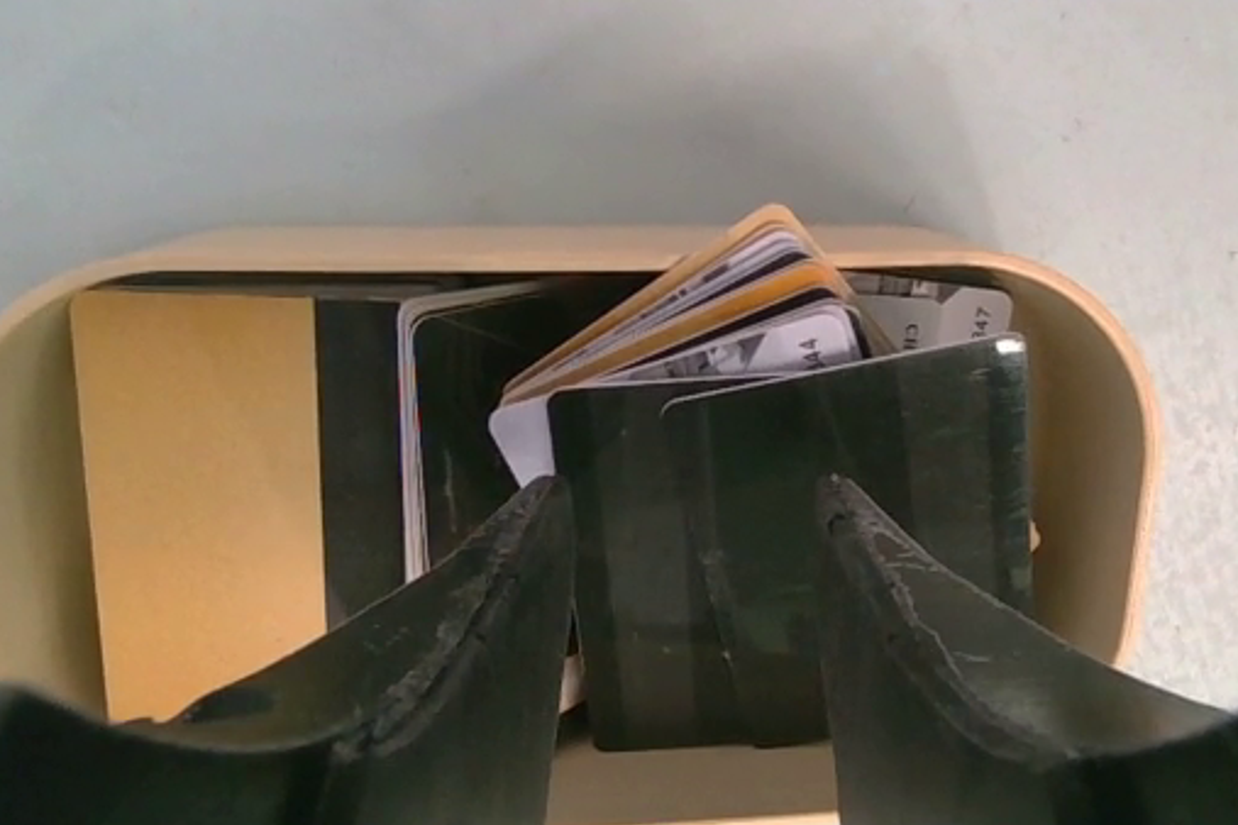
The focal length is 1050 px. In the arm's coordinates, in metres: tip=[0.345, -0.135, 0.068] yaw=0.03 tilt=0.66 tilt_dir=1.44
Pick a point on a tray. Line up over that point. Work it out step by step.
Tray: at (1, 423)
Spot straight below the gripper: (683, 476)
Error right in the picture: about -0.101 m
Error up in the picture: about 0.009 m
Picture right, in the arm's axes = (cos(yaw), sin(yaw)) = (cos(0.03), sin(0.03)) = (1.000, 0.030)
Picture up, in the arm's axes = (-sin(yaw), cos(yaw)) = (-0.030, 1.000)
Move = error right * picture right + error up * picture up = -0.101 * (1.000, 0.030) + 0.009 * (-0.030, 1.000) = (-0.101, 0.006) m
Target = tip + move = (0.345, -0.135) + (-0.101, 0.006) = (0.244, -0.129) m
Length of the move = sqrt((-0.101)^2 + 0.006^2) = 0.101 m
Lined up to begin with (within 0.02 m)? 0.101 >= 0.02, so no
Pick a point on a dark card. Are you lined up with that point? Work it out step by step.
Dark card: at (933, 474)
Spot straight below the gripper: (683, 476)
Error right in the picture: about 0.039 m
Error up in the picture: about 0.000 m
Picture right, in the arm's axes = (cos(yaw), sin(yaw)) = (cos(0.03), sin(0.03)) = (1.000, 0.030)
Picture up, in the arm's axes = (-sin(yaw), cos(yaw)) = (-0.030, 1.000)
Move = error right * picture right + error up * picture up = 0.039 * (1.000, 0.030) + 0.000 * (-0.030, 1.000) = (0.039, 0.001) m
Target = tip + move = (0.345, -0.135) + (0.039, 0.001) = (0.384, -0.134) m
Length of the move = sqrt(0.039^2 + 0.001^2) = 0.039 m
Lined up (within 0.02 m)? 0.039 >= 0.02, so no
